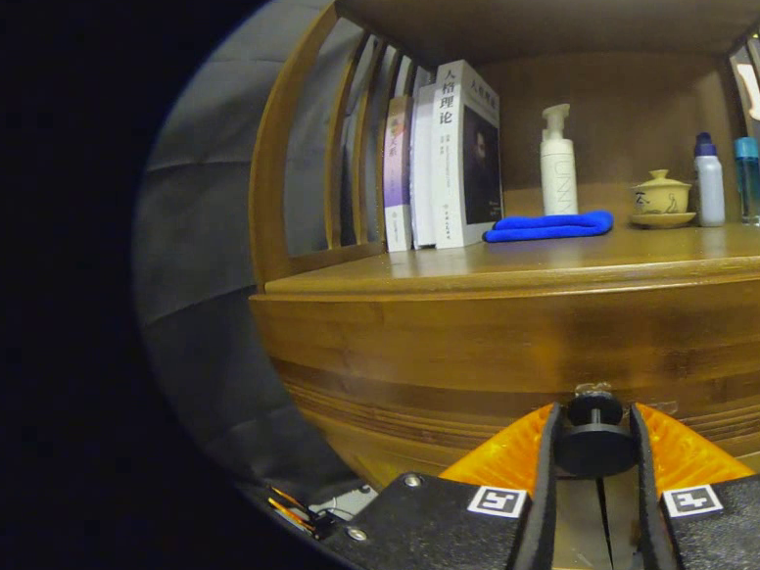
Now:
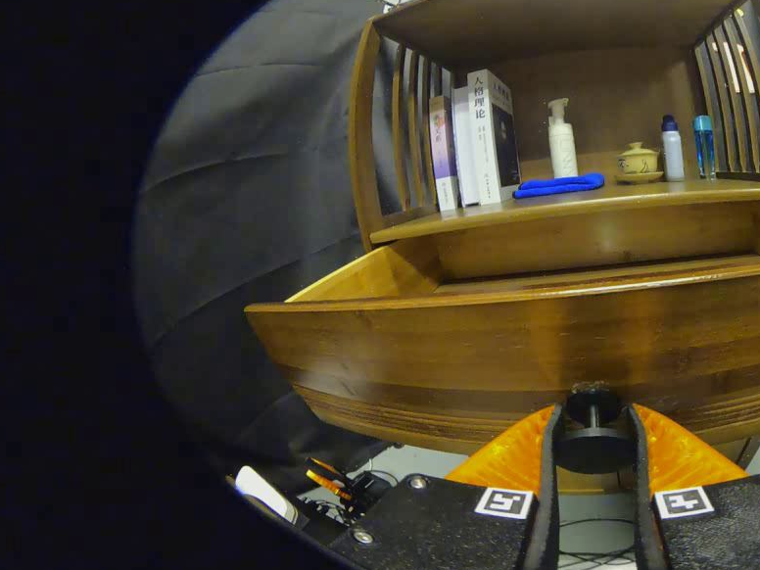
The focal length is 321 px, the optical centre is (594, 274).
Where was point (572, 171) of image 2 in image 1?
[570, 207]
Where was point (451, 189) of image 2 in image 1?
[403, 223]
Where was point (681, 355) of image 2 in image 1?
moved
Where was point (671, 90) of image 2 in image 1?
[702, 107]
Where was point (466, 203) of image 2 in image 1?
[420, 243]
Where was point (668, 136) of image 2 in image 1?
[704, 163]
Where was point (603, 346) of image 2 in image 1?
moved
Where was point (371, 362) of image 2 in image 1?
moved
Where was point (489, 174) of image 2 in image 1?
[450, 205]
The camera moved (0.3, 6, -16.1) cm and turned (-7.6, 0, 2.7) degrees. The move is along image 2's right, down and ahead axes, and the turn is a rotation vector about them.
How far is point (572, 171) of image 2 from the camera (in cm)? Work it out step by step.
In image 1: (570, 207)
Lens distortion: too large to triangulate
Estimated depth ≈ 54.0 cm
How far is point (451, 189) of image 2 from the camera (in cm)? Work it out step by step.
In image 1: (403, 223)
Lens distortion: too large to triangulate
Estimated depth ≈ 49.0 cm
